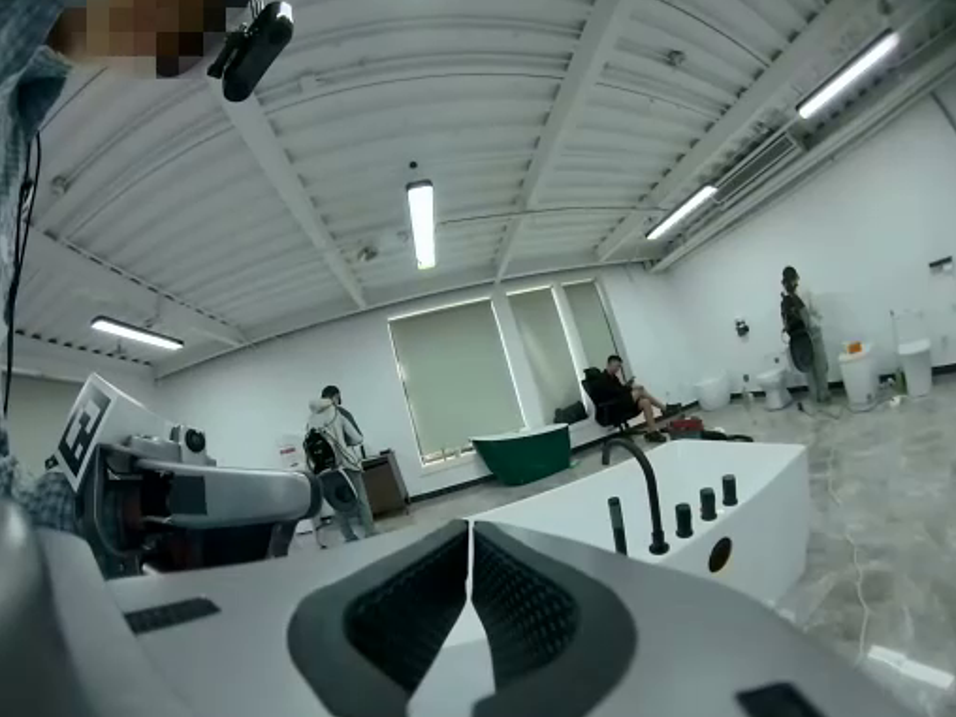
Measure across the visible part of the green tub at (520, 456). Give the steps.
Actual span ≈ 105.1 cm
Edge pixels: (484, 463), (570, 449)
Span in pixels = √((570 − 484)² + (463 − 449)²) = 87 px
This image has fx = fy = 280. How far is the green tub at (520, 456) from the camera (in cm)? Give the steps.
Depth = focal length × actual span ÷ span in pixels = 280 × 105.1 ÷ 87 = 338.3 cm
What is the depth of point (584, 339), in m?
4.237
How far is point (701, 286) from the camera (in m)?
3.728
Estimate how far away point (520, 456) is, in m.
3.218
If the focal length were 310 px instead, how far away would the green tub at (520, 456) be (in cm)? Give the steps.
Depth = focal length × actual span ÷ span in pixels = 310 × 105.1 ÷ 87 = 374.5 cm
